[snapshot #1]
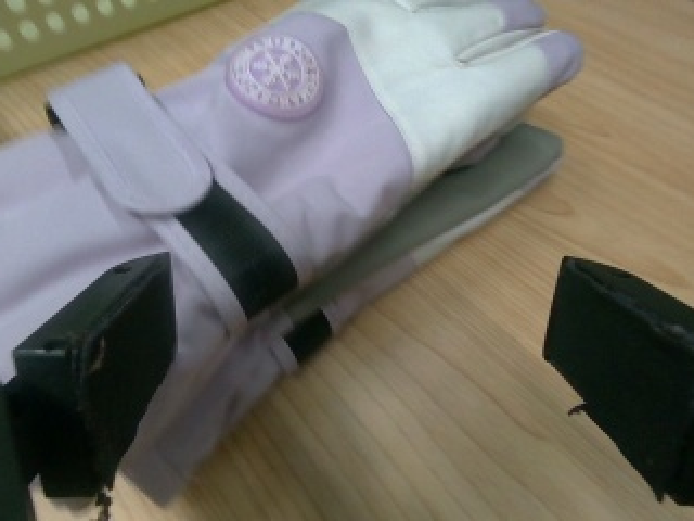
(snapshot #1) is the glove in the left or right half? right
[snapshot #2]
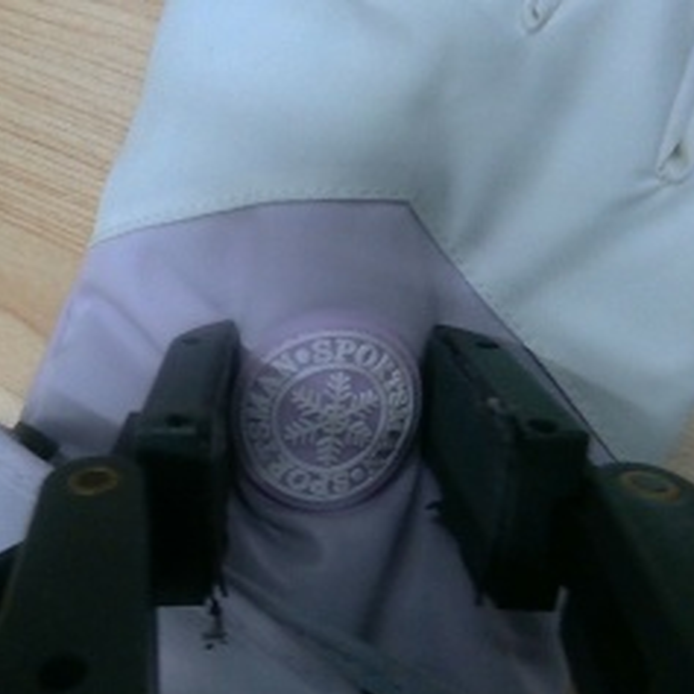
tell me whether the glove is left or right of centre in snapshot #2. right
